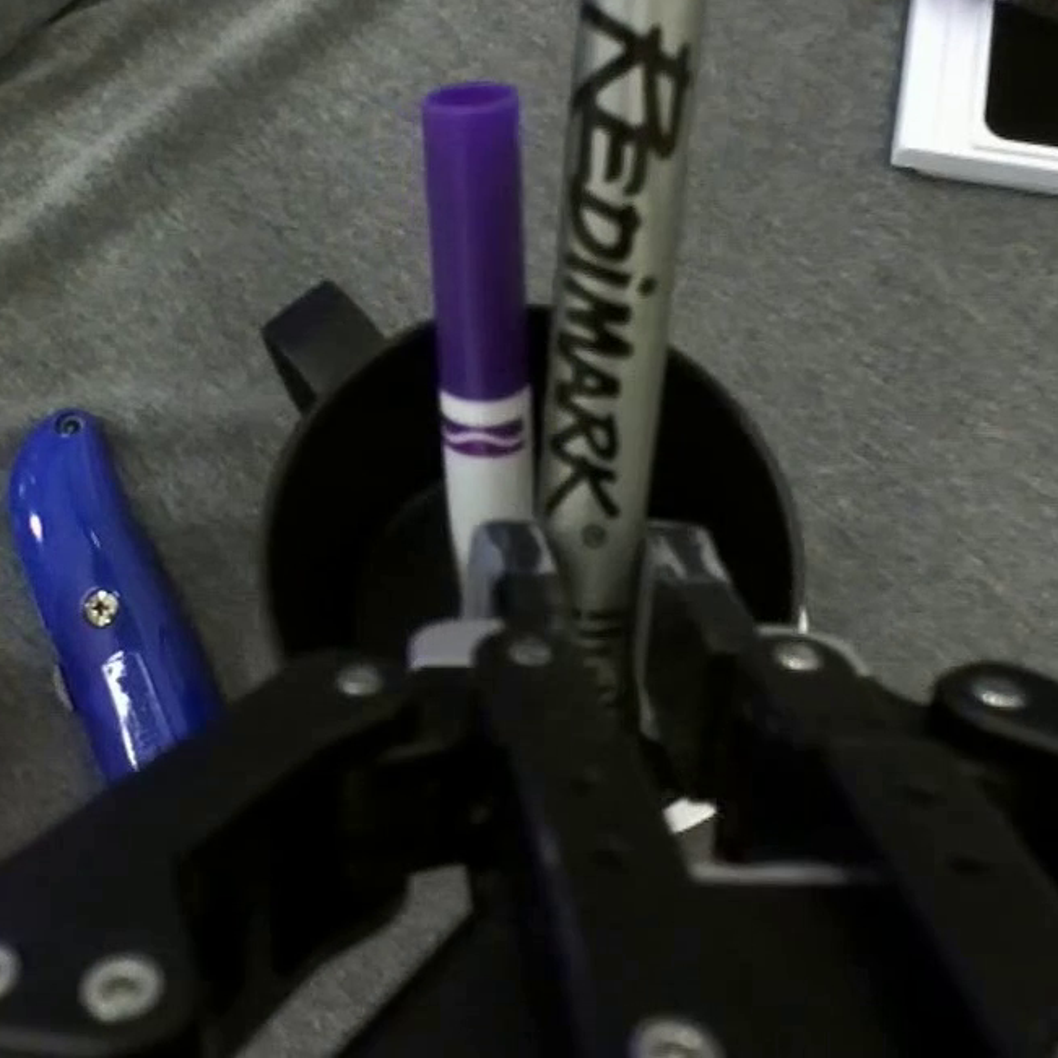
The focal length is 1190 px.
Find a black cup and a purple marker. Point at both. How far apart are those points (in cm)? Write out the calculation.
Black cup: pixel (333, 559), depth ≈ 21.8 cm
Purple marker: pixel (472, 112), depth ≈ 16.4 cm
Offset across the image ≈ 6.9 cm
Depth offset = 21.8 - 16.4 = 5.4 cm
Total distance = sqrt(offset across the image^2 + depth offset^2) = sqrt(6.9^2 + 5.4^2) = 8.8 cm
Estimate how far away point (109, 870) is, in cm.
9.2
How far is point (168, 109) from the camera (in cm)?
35.0
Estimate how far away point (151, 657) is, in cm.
29.8
